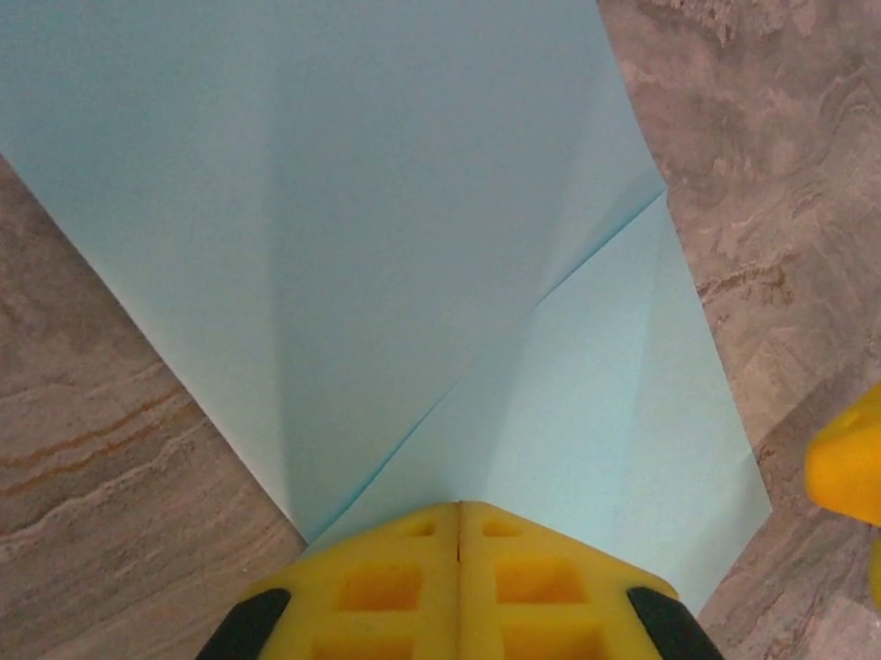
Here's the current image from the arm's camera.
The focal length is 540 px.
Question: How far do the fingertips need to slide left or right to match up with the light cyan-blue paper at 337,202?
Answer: left 1.8 centimetres

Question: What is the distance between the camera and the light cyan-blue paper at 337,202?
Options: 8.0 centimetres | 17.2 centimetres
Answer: 8.0 centimetres

